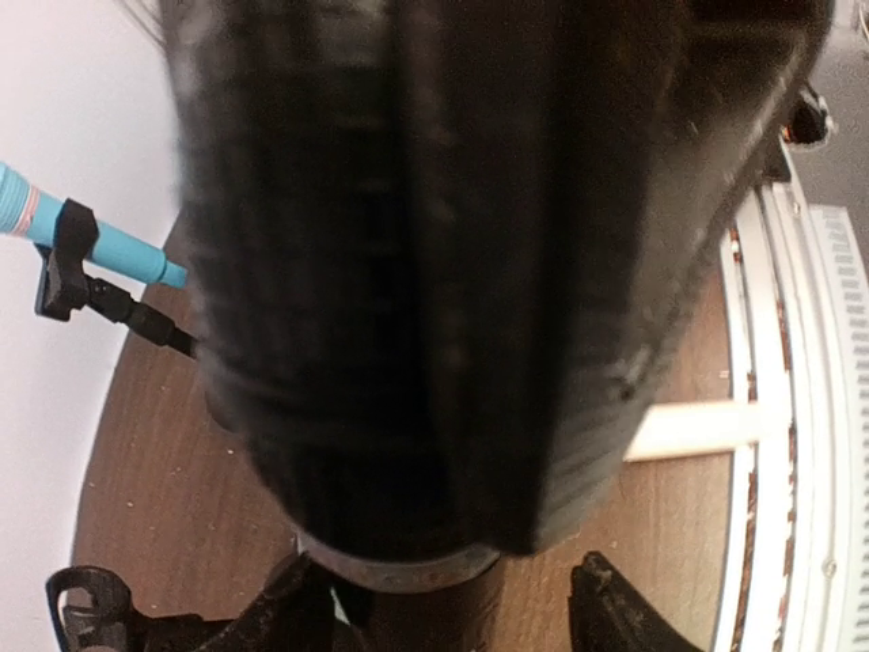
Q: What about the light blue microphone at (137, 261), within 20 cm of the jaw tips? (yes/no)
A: No.
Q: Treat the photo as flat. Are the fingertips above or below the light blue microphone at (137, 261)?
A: Below.
